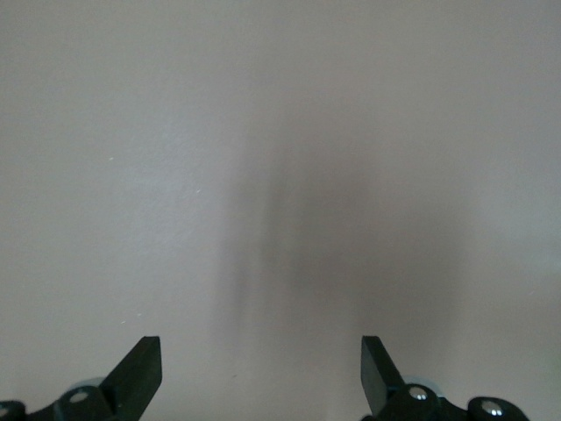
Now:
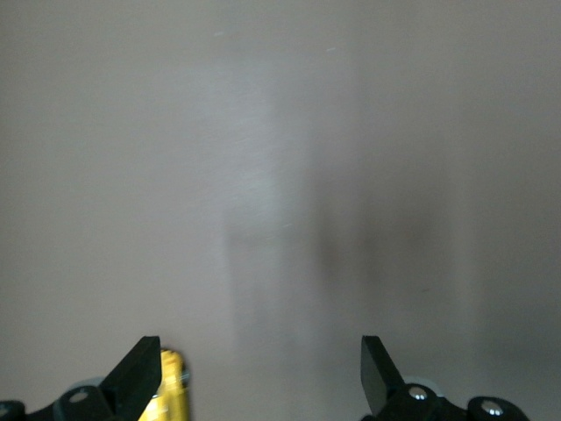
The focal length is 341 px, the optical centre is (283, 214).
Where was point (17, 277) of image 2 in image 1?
out of view
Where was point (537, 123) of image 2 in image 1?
[330, 273]
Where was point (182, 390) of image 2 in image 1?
out of view
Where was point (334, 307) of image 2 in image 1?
[163, 381]
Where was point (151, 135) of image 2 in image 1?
[36, 226]
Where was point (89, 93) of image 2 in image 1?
out of view
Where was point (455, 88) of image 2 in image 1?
[281, 239]
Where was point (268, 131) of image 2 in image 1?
[138, 242]
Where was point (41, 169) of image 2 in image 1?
out of view
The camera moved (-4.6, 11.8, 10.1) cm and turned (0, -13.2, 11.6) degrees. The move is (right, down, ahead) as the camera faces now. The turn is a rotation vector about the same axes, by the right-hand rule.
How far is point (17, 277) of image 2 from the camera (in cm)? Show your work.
Same point in image 1: out of view, so can't triangulate
Estimated depth ≈ 29.2 cm
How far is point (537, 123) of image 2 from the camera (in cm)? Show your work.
Same point in image 1: (330, 273)
Lens distortion: small
Corrected for the turn = (330, 273) rotated by (0, 13.2, -11.6) degrees = (426, 257)
Disparity in y = 257 - 123 = 134 px
Pixels from centre = 257 - 214 = 43 px
Depth = (focal length · move down - pixels from centre · move ahead) / disparity = (341 · 11.8 - 43 · 10.1) / 134 = (4023.8 - 434.3) / 134 = 3589.5 / 134 = 26.8 cm
